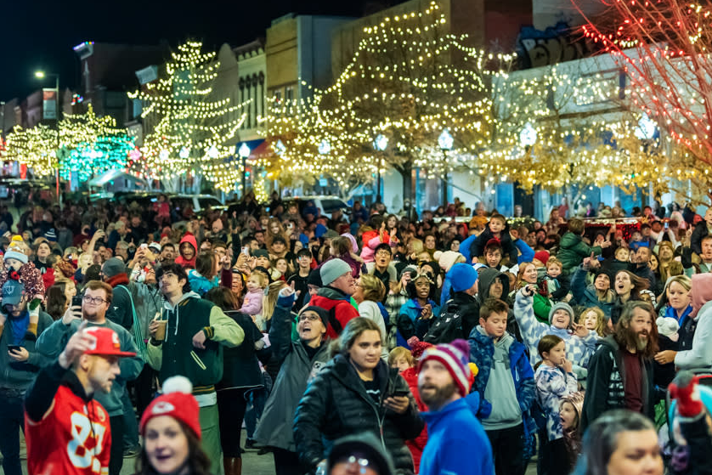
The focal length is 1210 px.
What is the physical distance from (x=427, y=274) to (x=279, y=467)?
4991mm

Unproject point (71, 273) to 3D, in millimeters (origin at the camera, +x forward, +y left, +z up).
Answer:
(13516, 3150, -395)

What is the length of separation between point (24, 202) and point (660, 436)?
52.6 metres

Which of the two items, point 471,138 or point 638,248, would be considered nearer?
point 638,248

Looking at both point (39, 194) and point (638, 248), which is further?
point (39, 194)

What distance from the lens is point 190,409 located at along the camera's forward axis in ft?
14.9

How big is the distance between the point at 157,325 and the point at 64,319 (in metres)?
0.96

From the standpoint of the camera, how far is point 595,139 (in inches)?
1346

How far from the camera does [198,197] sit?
139 ft

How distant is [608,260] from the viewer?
1479 cm

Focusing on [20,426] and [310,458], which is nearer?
[310,458]

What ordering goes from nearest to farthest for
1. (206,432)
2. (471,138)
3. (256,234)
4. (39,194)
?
1. (206,432)
2. (256,234)
3. (471,138)
4. (39,194)

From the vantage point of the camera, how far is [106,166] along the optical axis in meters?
75.0

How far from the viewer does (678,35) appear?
20110mm

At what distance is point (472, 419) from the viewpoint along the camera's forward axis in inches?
196

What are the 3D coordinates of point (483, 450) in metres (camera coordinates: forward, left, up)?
(4.92, -0.52, -0.87)

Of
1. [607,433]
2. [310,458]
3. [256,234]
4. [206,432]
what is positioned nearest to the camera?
[607,433]

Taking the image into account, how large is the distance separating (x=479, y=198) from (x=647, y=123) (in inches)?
714

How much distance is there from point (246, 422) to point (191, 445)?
7.75 metres

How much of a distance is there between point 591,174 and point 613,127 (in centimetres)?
163

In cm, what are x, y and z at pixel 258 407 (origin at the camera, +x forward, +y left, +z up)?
(1166, 93, -163)

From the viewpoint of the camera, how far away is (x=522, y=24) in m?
46.0

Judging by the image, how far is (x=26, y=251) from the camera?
12.6 meters
